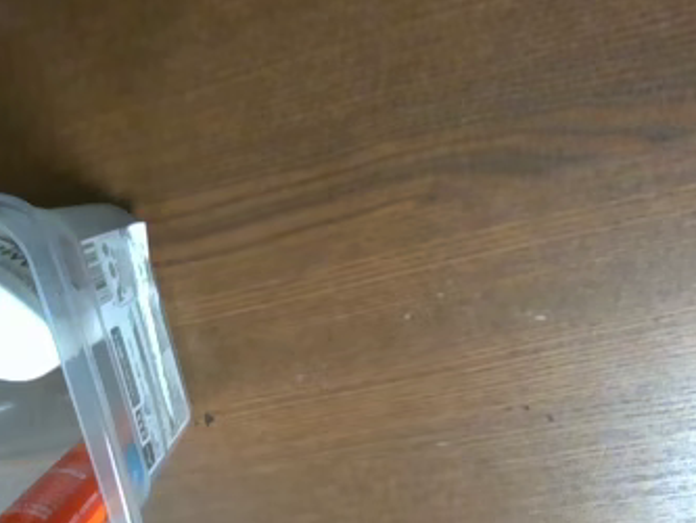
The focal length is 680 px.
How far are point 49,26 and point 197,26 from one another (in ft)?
0.21

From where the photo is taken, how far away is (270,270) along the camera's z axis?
29.8cm

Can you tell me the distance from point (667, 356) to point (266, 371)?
173 millimetres

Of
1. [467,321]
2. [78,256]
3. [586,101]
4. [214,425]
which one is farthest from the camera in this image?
[214,425]

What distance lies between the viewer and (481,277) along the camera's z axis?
0.29 meters

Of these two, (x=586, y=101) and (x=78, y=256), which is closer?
(x=78, y=256)

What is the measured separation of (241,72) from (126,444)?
6.11 inches

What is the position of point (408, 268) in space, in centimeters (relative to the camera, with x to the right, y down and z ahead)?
(2.6, 0.3, 29.2)

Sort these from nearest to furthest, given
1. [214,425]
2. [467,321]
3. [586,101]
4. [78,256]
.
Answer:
[78,256]
[586,101]
[467,321]
[214,425]

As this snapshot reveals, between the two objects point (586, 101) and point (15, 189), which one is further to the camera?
point (15, 189)

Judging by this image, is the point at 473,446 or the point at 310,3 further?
the point at 473,446

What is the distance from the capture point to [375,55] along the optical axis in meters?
0.28

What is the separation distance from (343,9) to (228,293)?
128 millimetres

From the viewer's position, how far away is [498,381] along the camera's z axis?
29.7cm

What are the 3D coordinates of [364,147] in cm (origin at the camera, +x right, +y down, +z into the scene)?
(0.7, -4.7, 28.4)

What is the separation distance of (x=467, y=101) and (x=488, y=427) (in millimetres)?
141

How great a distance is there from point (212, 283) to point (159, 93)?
0.08m

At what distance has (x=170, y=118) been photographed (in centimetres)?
29.0

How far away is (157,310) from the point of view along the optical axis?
0.973ft

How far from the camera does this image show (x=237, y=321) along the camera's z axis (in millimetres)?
303

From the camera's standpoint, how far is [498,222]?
0.935ft

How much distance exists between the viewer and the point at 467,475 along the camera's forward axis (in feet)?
1.01

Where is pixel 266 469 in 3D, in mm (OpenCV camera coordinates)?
(-39, 99, 315)
